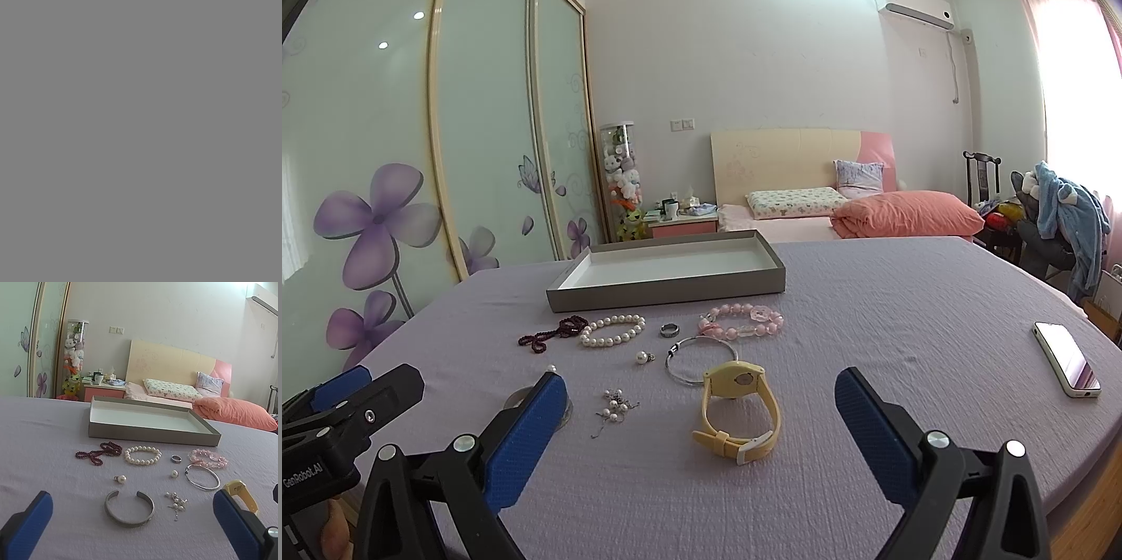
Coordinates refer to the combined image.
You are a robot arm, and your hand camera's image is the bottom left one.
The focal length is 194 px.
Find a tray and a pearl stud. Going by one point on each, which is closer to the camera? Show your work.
Tray: at (154, 435), depth ≈ 42.7 cm
Pearl stud: at (121, 479), depth ≈ 29.3 cm
Compare the depths: 29.3 < 42.7
Answer: pearl stud
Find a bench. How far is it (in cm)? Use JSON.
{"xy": [9, 460], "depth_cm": 28.5}
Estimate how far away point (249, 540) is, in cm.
6.5
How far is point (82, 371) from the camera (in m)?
2.285
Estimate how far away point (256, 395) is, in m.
2.745
